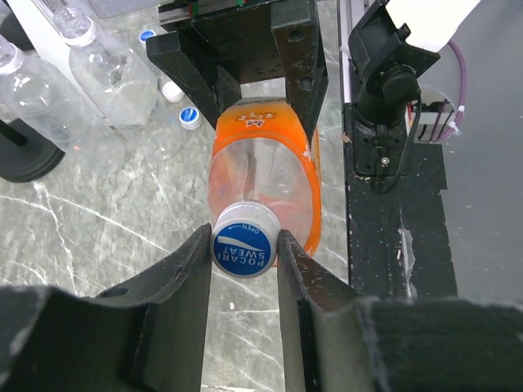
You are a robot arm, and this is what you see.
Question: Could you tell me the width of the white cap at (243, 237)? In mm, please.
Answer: around 27 millimeters

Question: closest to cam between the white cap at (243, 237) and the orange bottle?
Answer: the white cap

